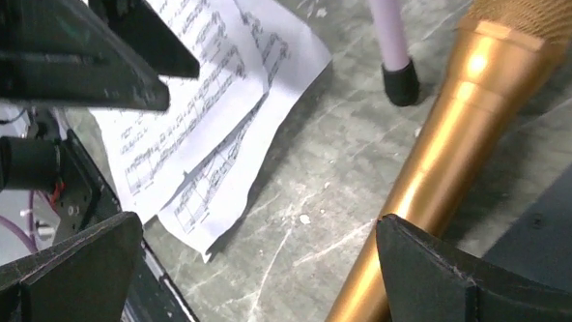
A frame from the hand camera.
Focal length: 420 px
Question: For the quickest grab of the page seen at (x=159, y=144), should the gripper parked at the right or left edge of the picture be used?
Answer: Left

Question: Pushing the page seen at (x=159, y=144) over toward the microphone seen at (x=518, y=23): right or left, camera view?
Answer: Right

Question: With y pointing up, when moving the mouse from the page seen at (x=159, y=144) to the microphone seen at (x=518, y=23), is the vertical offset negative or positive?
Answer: Positive

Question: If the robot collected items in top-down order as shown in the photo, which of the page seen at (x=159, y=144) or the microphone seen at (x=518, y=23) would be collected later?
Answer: The page

